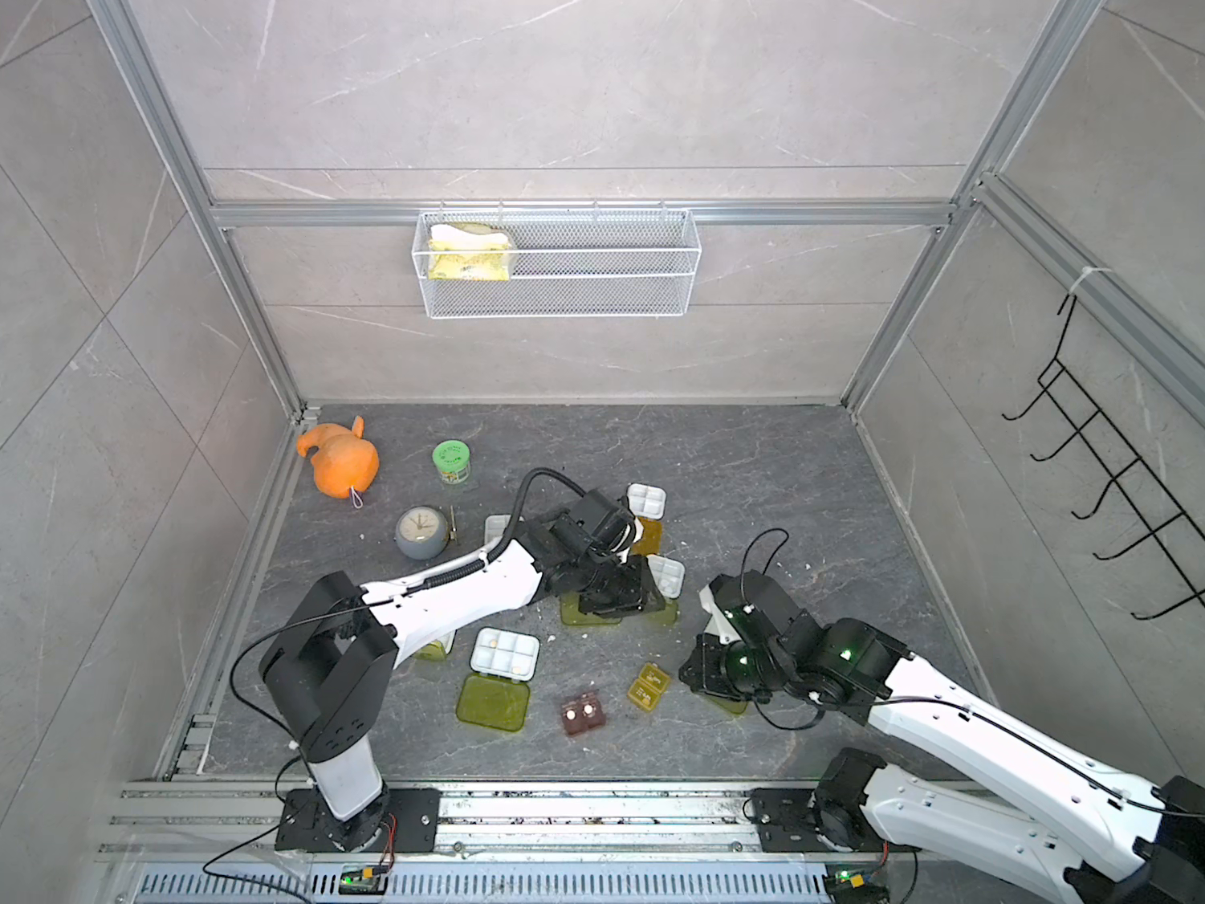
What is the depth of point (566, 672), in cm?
87.9
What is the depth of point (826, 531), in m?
1.04
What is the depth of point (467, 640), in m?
0.91
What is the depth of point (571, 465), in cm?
113.1
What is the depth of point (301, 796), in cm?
77.7
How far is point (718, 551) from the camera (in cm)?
100.6
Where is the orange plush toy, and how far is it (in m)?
(344, 462), 1.030 m
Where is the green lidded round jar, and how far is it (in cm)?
(451, 458), 107.6 cm
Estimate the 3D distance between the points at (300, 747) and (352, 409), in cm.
86.4
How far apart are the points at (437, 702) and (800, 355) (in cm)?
93.9
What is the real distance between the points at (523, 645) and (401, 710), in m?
0.20
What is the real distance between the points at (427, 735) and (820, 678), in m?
0.54
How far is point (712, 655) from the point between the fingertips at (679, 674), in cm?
10.4
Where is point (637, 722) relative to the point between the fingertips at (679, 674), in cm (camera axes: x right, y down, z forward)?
-4.5, 9.3, 6.5
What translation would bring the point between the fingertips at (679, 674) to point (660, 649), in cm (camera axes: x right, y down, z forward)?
-0.1, 0.8, 12.5
